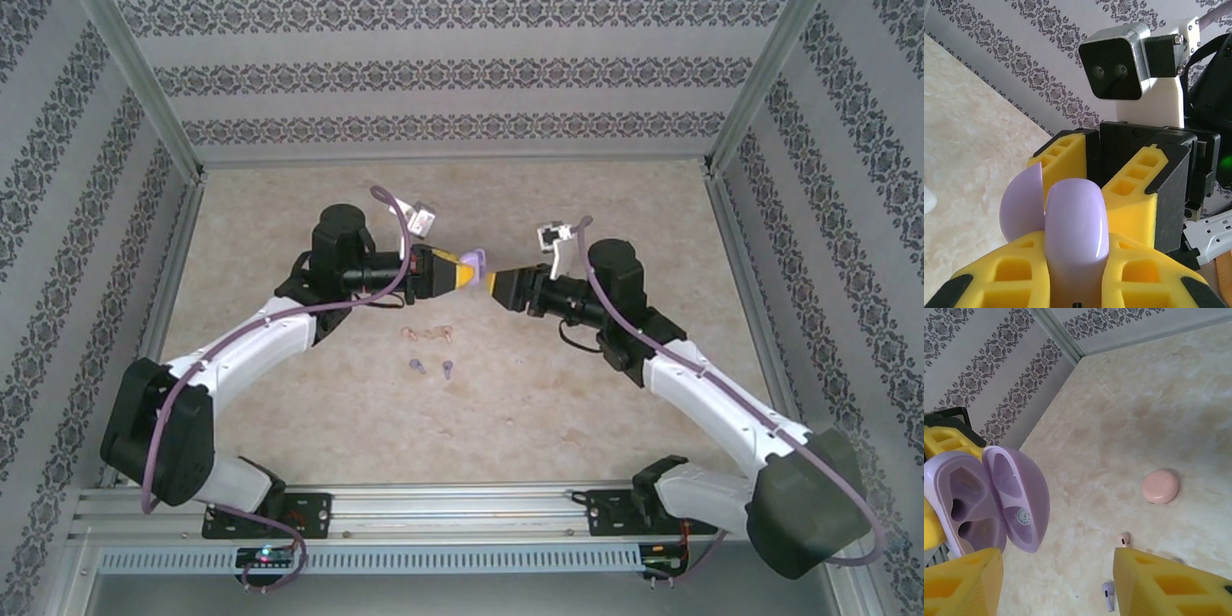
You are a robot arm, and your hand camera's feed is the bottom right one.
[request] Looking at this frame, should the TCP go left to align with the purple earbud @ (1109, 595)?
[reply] no
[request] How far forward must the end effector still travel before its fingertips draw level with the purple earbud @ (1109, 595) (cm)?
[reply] approximately 14.5 centimetres
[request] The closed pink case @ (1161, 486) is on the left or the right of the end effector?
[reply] right
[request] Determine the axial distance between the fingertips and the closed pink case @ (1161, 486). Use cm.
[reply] approximately 22.1 centimetres
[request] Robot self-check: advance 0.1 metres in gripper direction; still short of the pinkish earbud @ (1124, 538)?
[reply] yes
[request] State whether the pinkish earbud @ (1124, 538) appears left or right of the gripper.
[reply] right
